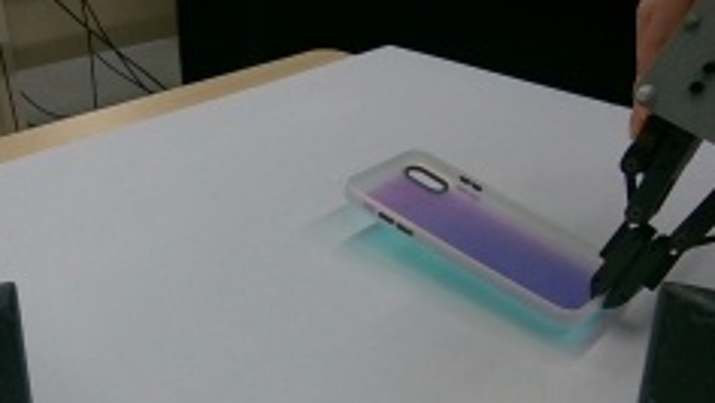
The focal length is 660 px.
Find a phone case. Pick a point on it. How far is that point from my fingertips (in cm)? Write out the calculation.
Where the fingertips would meet: at (335, 303), depth ~ 11.4 cm
Phone case: at (416, 192), depth ~ 38.0 cm
Ahead = object depth - fingertip depth = 38.0 - 11.4 = 26.6 cm
Right of the fingertips ~ 6.9 cm
Down from the fingertips ~ -4.7 cm
Total distance = sqrt(ahead**2 + right**2 + down**2) = sqrt(26.6**2 + 6.9**2 + (-4.7)**2) = 27.9 cm
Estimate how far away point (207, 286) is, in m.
0.346
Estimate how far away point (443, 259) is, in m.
0.373
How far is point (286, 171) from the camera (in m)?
0.465
